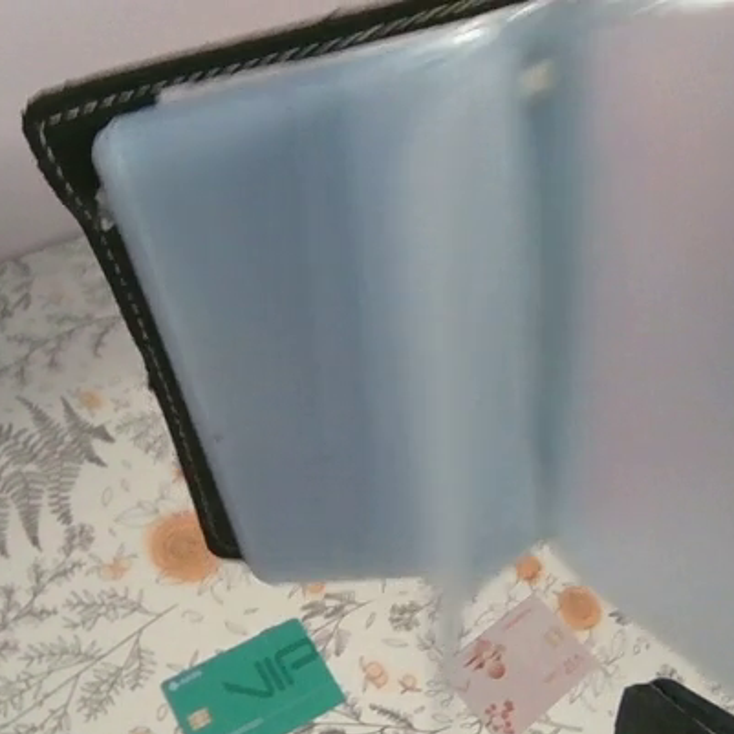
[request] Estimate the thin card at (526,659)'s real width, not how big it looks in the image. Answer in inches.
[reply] 2.1 in
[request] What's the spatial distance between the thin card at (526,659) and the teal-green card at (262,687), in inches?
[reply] 6.2 in
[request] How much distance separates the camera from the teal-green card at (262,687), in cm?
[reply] 42.4 cm
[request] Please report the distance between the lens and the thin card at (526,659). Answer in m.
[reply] 0.460 m
